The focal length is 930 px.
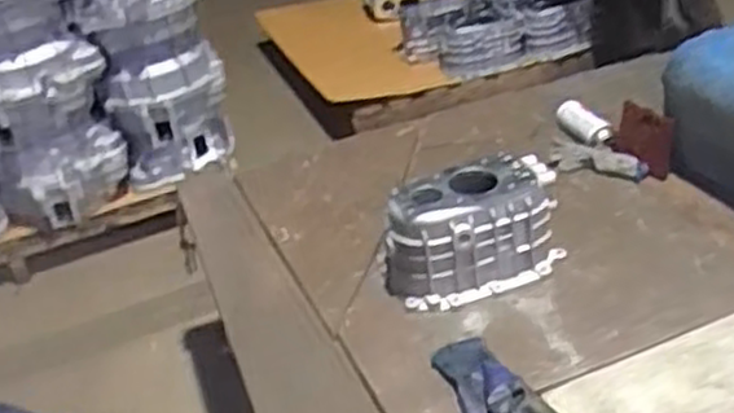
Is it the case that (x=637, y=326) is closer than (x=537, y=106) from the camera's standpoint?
Yes

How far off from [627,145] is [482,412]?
2.542 ft

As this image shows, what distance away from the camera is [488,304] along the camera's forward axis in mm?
1461

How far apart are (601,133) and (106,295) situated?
1425mm

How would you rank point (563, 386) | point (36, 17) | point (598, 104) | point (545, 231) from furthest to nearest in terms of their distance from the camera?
1. point (36, 17)
2. point (598, 104)
3. point (545, 231)
4. point (563, 386)

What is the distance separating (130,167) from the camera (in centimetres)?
272.7

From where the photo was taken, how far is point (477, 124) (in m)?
2.028

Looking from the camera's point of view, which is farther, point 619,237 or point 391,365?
point 619,237

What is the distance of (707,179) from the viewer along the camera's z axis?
160.7 cm

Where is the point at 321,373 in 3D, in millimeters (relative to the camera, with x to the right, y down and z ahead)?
(-69, 257, 1452)

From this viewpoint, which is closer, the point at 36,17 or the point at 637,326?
the point at 637,326

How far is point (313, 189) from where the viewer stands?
185.3cm

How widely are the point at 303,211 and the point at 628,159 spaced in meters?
0.629

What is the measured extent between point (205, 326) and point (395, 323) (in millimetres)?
970

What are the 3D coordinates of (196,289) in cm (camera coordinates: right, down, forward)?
(-44.1, 21.4, 245.9)

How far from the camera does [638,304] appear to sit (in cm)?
140.2

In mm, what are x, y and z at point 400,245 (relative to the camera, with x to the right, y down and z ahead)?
(54, 61, 1474)

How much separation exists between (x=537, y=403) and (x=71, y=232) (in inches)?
70.64

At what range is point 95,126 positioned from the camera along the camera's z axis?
8.629ft

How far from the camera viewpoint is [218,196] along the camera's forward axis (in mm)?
1899

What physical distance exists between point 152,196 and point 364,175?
98.1 centimetres

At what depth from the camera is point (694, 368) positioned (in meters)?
1.283

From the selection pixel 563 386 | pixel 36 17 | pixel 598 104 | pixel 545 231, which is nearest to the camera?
pixel 563 386
